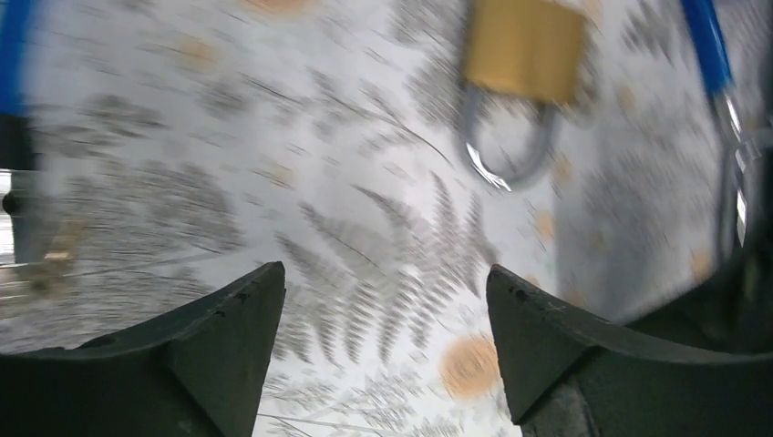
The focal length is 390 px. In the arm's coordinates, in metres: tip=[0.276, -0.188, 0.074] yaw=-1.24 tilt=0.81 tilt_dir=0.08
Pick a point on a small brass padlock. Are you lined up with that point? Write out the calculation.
Small brass padlock: pixel (527, 32)
Where the gripper would land if it went straight down: (353, 246)
Gap right in the picture ~ 0.087 m
Gap up in the picture ~ 0.112 m
Picture right, in the arm's axes = (cos(yaw), sin(yaw)) = (cos(-1.24), sin(-1.24)) = (0.325, -0.946)
Picture up, in the arm's axes = (-sin(yaw), cos(yaw)) = (0.946, 0.325)
Move = gap right * picture right + gap up * picture up = 0.087 * (0.325, -0.946) + 0.112 * (0.946, 0.325) = (0.134, -0.046) m
New position = tip + move = (0.276, -0.188) + (0.134, -0.046) = (0.410, -0.234) m
Distance to move = sqrt(0.134**2 + (-0.046)**2) = 0.142 m
Lined up (within 0.02 m)? 0.142 >= 0.02, so no
